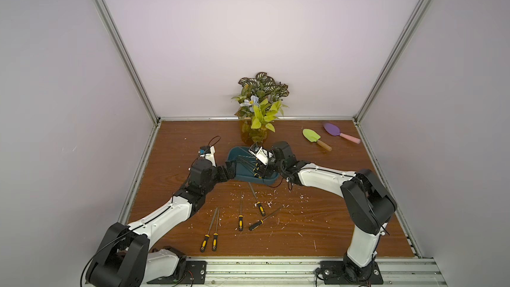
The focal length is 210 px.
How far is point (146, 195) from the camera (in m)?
0.966
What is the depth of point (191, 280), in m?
0.735
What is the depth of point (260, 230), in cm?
84.7
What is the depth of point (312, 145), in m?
1.121
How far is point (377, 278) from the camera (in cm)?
74.0
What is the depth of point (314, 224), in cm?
86.0
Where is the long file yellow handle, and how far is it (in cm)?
(204, 246), 80.0 cm
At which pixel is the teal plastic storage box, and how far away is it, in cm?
(244, 162), 104.2 cm
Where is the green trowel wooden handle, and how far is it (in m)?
(311, 134), 1.166 m
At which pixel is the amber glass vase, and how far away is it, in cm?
(255, 136), 111.4 cm
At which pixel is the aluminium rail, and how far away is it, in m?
(261, 274), 0.764 m
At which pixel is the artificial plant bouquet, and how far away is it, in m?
(261, 97), 1.058 m
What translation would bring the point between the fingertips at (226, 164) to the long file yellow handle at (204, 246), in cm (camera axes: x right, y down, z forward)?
-7.6, 29.9, -7.6
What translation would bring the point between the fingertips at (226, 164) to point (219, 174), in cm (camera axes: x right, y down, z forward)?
-1.7, 2.5, -9.8
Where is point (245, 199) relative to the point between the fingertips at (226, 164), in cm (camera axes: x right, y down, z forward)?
7.7, 16.0, 5.8
